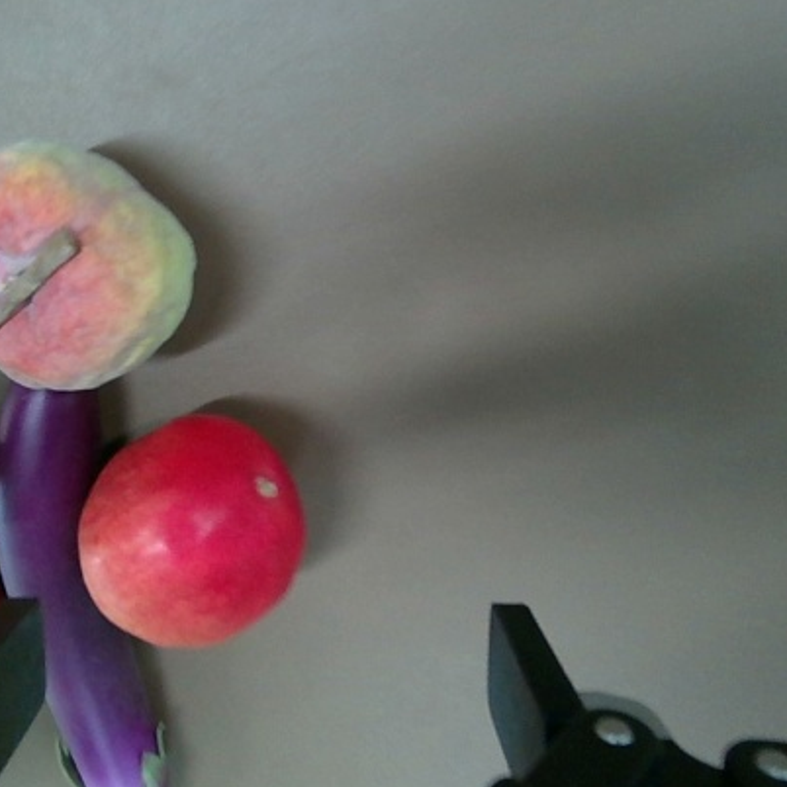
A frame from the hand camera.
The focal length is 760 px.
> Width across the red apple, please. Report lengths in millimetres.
76 mm.
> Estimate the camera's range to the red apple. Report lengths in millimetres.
237 mm.
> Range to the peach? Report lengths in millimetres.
213 mm.
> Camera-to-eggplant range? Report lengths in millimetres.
290 mm.
